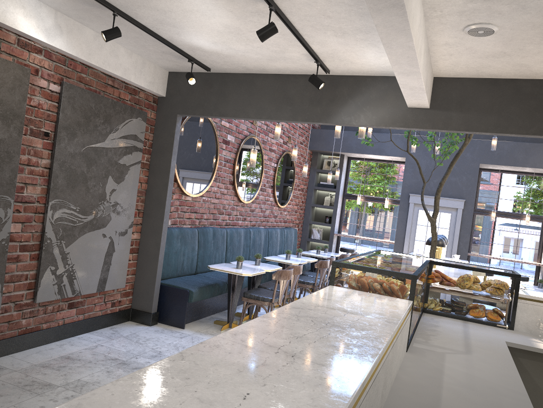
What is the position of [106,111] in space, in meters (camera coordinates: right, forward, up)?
(-1.68, 4.79, 0.99)

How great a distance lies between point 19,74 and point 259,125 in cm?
496

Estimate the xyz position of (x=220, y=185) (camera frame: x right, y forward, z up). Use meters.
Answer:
(-0.79, 7.35, 0.36)

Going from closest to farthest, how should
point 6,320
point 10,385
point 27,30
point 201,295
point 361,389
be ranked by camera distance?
point 361,389 → point 10,385 → point 27,30 → point 6,320 → point 201,295

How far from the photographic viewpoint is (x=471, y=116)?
171 inches

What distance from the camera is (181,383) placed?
3.67ft

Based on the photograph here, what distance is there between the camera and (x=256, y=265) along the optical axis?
6356mm

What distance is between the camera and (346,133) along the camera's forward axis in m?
10.8

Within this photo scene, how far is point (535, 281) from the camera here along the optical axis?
9.95 m

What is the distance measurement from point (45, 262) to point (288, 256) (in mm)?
4015

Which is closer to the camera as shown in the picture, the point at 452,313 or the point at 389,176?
the point at 452,313

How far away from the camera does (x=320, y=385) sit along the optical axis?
122 centimetres

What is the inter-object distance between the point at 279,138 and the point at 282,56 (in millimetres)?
2038

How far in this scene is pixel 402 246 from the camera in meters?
10.3

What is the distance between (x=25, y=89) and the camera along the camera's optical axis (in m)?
3.90

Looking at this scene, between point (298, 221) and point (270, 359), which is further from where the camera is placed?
point (298, 221)

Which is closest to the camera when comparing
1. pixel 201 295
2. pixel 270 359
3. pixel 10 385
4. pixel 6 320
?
pixel 270 359

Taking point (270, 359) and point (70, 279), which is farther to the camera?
point (70, 279)

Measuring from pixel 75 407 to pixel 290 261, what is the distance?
649 cm

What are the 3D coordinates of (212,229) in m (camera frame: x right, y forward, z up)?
(-0.87, 6.96, -0.31)

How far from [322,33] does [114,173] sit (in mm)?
2643

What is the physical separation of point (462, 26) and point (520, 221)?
808cm

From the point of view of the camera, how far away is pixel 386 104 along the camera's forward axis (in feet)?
15.2
